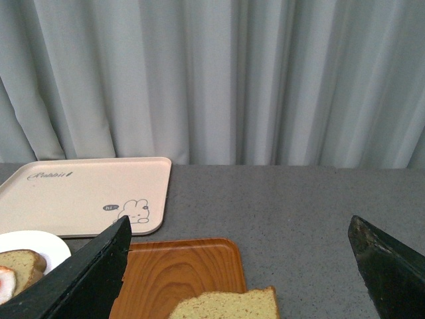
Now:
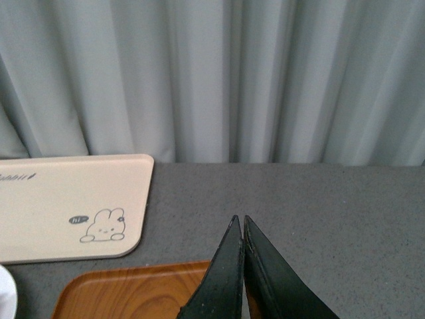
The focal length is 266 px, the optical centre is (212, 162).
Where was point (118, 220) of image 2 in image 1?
[143, 208]
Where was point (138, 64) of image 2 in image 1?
[161, 81]
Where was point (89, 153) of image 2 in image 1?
[117, 155]
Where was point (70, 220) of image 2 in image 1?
[103, 208]
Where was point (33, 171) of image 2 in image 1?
[70, 170]
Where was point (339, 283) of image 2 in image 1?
[325, 257]
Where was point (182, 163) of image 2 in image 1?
[195, 165]
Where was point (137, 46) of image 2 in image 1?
[160, 66]
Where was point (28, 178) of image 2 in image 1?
[66, 175]
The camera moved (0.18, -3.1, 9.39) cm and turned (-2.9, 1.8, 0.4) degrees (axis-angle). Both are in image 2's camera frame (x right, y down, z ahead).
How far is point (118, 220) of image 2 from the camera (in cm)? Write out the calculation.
Same point in image 1: (143, 208)
Lens distortion: small
Without the rotation = (143, 208) rotated by (2.9, -1.8, -0.4) degrees = (135, 195)
Parallax in y = 195 − 220 = -25 px
Pixels from centre = 195 − 162 = 33 px
Depth = (focal length × move down − pixels from centre × move ahead) ÷ parallax = (266 × (-3.1) − 33 × 9.39) ÷ (-25) = (-824.6 − 309.87) ÷ (-25) = -1134.47 ÷ (-25) = 45.4 cm
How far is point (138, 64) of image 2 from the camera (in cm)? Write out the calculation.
Same point in image 1: (161, 81)
Lens distortion: small
Without the rotation = (161, 81) rotated by (2.9, -1.8, -0.4) degrees = (151, 66)
Parallax in x = 151 − 138 = 13 px
Pixels from centre = 151 − 212 = -61 px
Depth = (focal length × move right − pixels from centre × move ahead) ÷ parallax = (266 × 0.18 − (-61) × 9.39) ÷ 13 = (47.88 − (-572.79)) ÷ 13 = 620.67 ÷ 13 = 47.7 cm
